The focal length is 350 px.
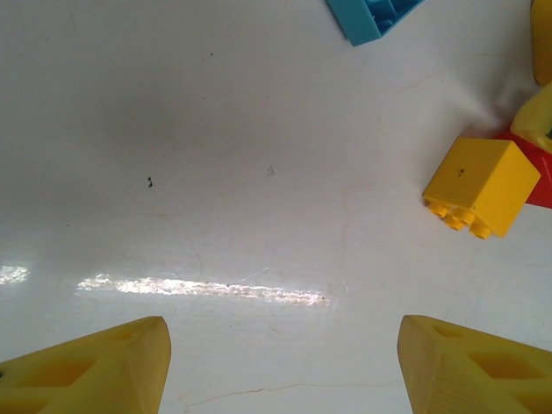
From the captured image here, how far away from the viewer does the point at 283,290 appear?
0.553 feet

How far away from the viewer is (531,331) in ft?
0.846

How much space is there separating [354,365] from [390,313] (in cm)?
3.6

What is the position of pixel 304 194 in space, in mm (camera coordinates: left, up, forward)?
(-13, 6, 160)

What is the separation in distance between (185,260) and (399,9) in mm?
135

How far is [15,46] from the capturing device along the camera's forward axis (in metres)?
0.110

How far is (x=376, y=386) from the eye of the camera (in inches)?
8.20

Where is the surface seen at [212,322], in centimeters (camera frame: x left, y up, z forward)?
(2.9, -5.3, 15.8)

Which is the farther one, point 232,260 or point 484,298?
point 484,298

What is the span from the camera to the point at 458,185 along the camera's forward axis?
0.171m

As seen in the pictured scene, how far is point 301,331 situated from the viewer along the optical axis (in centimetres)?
17.8

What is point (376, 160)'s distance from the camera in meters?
0.171

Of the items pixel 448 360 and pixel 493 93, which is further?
pixel 493 93

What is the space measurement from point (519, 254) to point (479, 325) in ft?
0.181

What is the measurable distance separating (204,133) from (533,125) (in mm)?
149

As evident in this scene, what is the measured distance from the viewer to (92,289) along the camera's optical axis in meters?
0.136

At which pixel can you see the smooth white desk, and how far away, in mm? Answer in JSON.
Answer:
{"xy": [216, 172], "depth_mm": 143}

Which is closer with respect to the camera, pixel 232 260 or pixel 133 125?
pixel 133 125
